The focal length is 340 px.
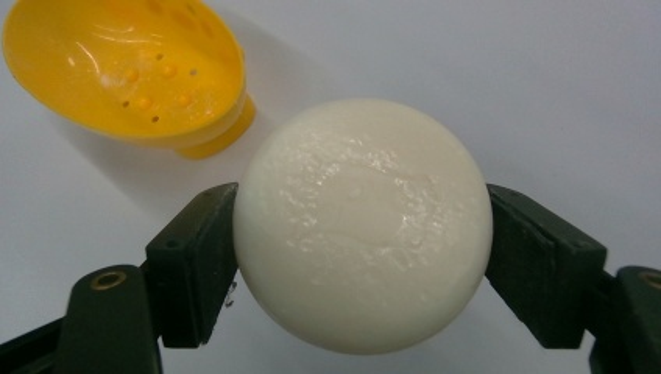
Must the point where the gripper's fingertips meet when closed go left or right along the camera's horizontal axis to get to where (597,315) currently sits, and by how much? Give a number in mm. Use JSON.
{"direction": "right", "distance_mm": 43}

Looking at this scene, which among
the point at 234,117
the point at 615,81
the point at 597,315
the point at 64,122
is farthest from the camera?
the point at 64,122

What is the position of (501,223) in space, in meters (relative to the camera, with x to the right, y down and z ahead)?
(0.042, 0.009, 0.084)

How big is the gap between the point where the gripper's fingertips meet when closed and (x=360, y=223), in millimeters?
36

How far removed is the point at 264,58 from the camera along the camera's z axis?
0.675 feet

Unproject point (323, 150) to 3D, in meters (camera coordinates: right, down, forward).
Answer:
(-0.002, -0.009, 0.080)

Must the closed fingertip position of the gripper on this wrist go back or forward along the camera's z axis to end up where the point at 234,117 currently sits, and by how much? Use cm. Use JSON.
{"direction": "forward", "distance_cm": 4.0}

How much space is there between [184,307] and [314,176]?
38 millimetres

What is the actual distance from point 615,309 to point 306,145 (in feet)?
0.22

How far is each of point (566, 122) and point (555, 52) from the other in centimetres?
4.3

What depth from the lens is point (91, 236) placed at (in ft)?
0.59

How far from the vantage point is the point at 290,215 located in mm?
78

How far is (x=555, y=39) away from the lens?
0.616ft

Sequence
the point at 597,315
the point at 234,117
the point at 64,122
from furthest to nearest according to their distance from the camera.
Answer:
the point at 64,122, the point at 234,117, the point at 597,315

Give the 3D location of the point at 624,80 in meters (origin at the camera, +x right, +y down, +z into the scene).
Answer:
(0.154, -0.056, 0.176)

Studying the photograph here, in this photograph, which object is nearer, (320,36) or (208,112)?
(208,112)

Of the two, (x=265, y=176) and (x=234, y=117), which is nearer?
(x=265, y=176)

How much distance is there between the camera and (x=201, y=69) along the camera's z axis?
0.17 meters

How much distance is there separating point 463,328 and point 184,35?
194 mm

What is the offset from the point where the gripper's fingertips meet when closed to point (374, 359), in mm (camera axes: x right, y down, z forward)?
(11, 69, 35)

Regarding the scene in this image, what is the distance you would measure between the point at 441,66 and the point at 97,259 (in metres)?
0.21

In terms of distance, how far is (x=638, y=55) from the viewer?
179 millimetres

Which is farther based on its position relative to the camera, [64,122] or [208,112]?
[64,122]

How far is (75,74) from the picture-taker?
169 mm

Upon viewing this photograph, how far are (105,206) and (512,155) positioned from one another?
218mm

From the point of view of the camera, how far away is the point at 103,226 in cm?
18.2

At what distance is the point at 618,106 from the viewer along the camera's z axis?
17.2cm
